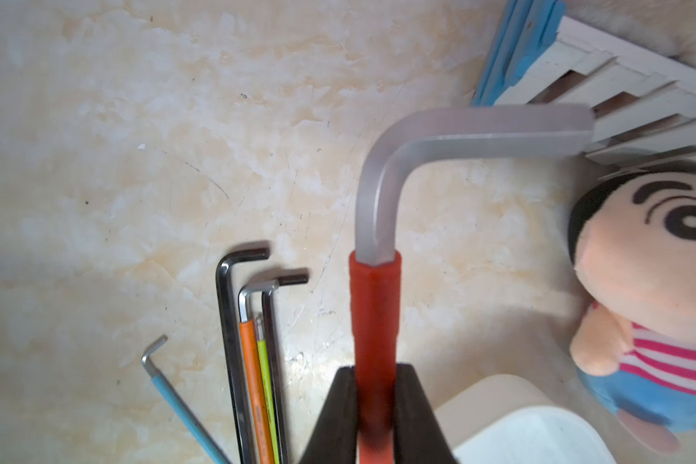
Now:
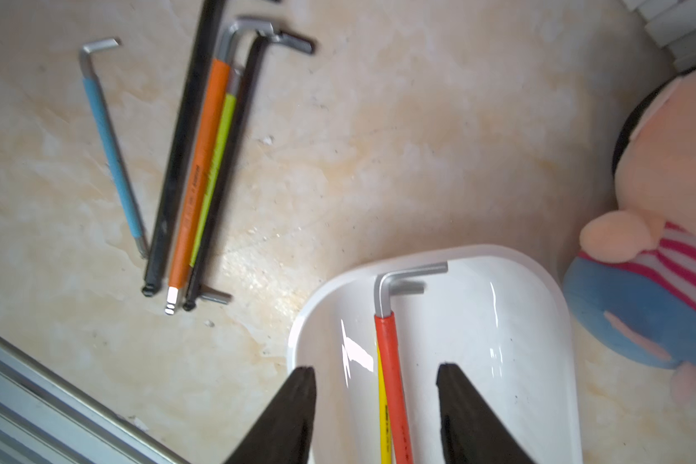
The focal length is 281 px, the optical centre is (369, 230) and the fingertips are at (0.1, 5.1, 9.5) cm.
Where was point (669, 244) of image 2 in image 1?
[641, 343]
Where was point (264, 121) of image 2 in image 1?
[291, 344]
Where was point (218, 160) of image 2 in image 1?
[269, 393]
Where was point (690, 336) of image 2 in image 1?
[693, 410]
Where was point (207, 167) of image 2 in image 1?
[263, 402]
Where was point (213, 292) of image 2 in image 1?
out of view
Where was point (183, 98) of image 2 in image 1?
[226, 357]
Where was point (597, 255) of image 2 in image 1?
[590, 371]
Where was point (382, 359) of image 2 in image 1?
out of view
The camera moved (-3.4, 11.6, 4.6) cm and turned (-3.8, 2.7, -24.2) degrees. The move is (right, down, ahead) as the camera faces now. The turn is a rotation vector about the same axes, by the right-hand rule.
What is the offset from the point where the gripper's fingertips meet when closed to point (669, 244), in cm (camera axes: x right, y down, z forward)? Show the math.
Match in image 1: (641, 343)
Lens distortion: small
With the camera's turn undone = (641, 343) rotated by (3.8, -2.7, 24.2) degrees = (548, 409)
Disparity in y = 409 - 244 = 165 px
Pixels from centre = 409 - 230 = 179 px
Depth = (focal length * move down - pixels from centre * move ahead) / disparity = (281 * 11.6 - 179 * 4.6) / 165 = (3259.6 - 823.4) / 165 = 2436.2 / 165 = 14.8 cm
Right of the camera = (x - centre x) * depth / focal length = (669 - 369) * 14.8 / 281 = 15.8 cm
Down from the camera = (y - centre y) * depth / focal length = (244 - 230) * 14.8 / 281 = 0.7 cm
Offset = (right, down, depth) - fingertips = (15.8, 0.7, 14.8) - (0.1, 5.1, 9.5) = (15.7, -4.4, 5.3) cm
Between the fingers? no
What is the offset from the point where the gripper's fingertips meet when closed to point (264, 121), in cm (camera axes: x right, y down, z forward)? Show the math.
Match in image 1: (291, 344)
Lens distortion: small, but non-square pixels can throw off triangulation
Depth by eye: about 21.0 cm
Right of the camera: about -7.8 cm
Down from the camera: about -7.6 cm
Offset = (right, down, depth) - fingertips = (-7.8, -7.6, 21.0) - (0.1, 5.1, 9.5) = (-7.9, -12.7, 11.5) cm
Between the fingers? no
